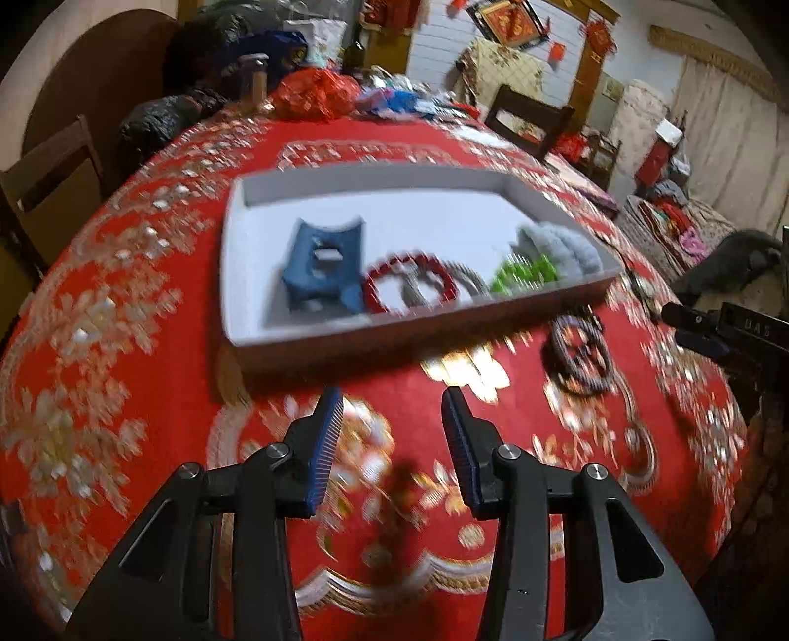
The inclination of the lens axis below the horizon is 48°.
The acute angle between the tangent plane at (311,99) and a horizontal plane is 50°.
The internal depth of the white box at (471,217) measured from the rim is 0.032 m.
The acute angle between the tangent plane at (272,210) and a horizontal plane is 3°.
